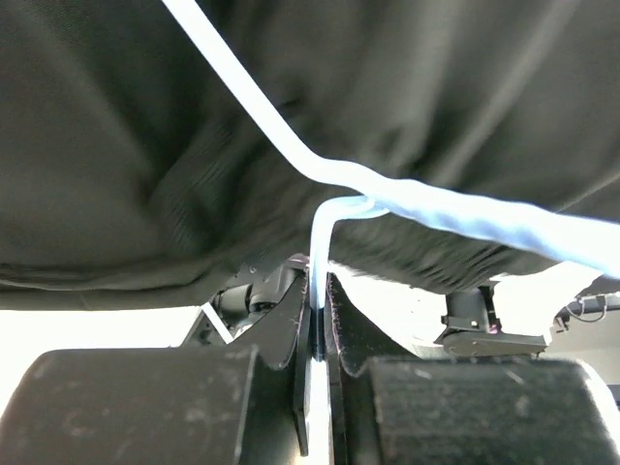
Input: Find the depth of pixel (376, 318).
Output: 50 centimetres
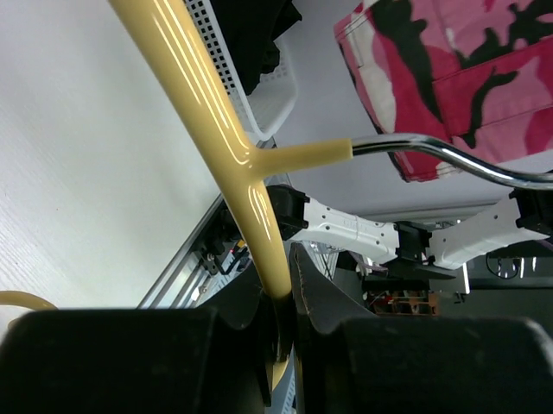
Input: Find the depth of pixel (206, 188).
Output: 58 centimetres
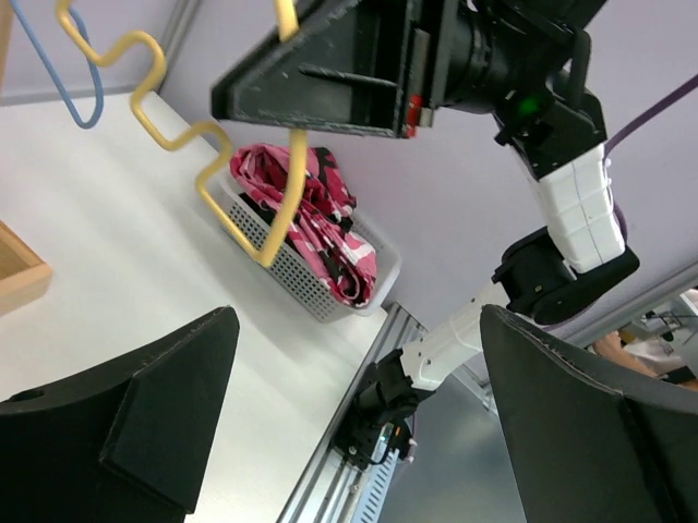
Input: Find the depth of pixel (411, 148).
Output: 82 centimetres
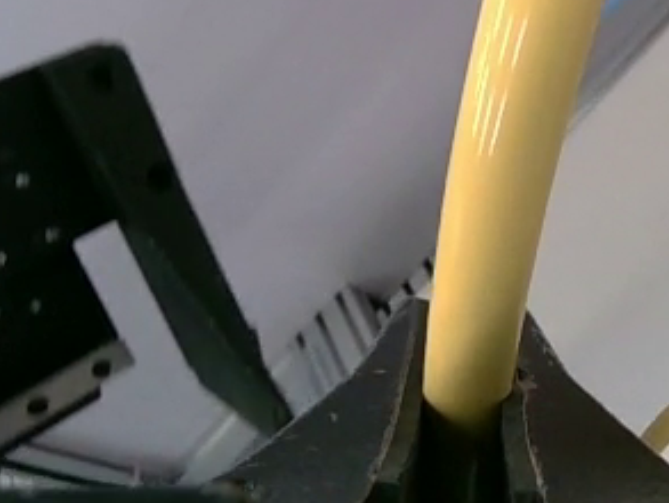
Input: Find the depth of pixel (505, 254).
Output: 9 centimetres
